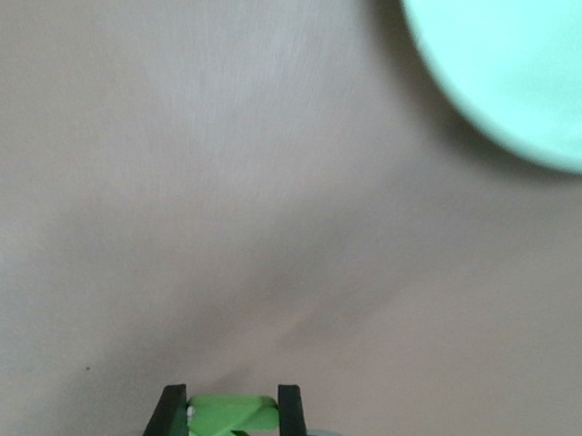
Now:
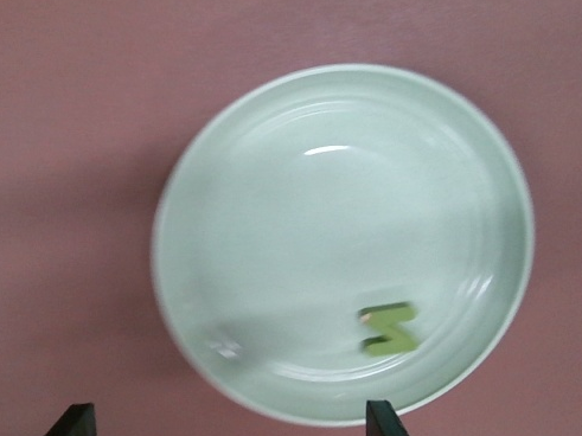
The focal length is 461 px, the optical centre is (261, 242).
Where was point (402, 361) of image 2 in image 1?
out of view
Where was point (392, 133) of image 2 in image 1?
out of view
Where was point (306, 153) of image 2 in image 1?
out of view
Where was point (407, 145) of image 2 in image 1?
out of view
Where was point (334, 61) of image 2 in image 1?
out of view
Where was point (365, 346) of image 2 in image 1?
out of view
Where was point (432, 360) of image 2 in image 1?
out of view
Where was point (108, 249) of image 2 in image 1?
[323, 55]
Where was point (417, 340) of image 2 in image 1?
out of view
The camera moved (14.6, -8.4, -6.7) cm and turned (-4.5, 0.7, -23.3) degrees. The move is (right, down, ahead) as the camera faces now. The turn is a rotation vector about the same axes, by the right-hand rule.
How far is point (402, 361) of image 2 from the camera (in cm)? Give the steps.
Same point in image 1: out of view, so can't triangulate
Depth by eye ≈ 27.3 cm
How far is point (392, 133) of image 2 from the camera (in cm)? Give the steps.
Same point in image 1: out of view, so can't triangulate
Depth by eye ≈ 24.2 cm
